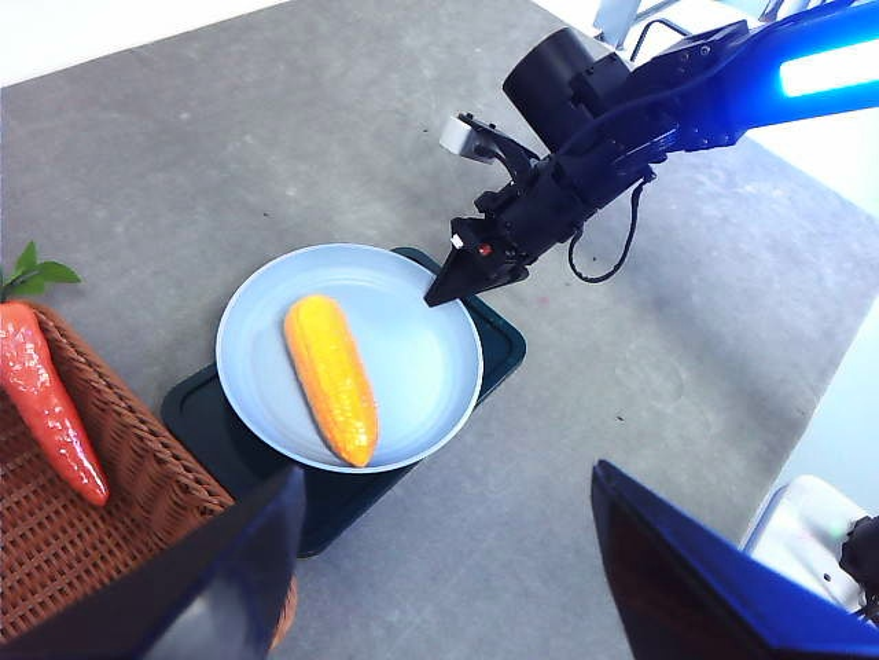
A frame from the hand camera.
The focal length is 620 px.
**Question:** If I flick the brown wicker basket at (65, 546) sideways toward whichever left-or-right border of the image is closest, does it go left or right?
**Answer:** left

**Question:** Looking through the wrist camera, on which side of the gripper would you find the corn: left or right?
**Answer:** left

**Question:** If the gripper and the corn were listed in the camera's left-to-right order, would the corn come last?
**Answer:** no

